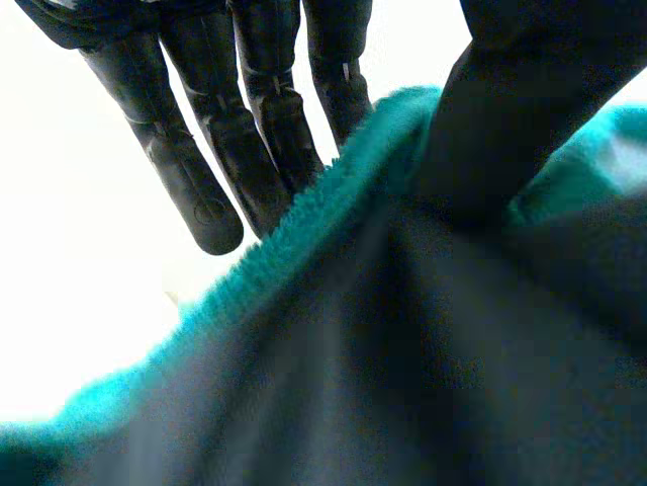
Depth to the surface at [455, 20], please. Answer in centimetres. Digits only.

46

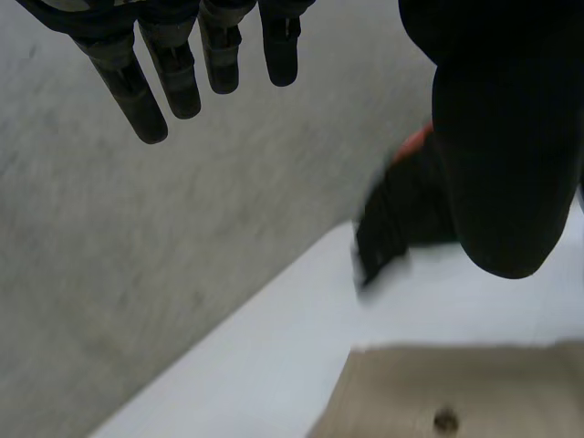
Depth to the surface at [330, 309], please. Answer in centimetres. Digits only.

56

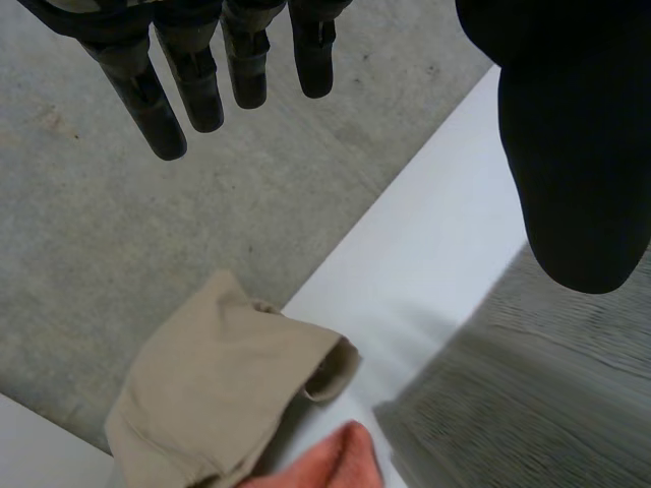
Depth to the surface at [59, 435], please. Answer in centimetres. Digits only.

54

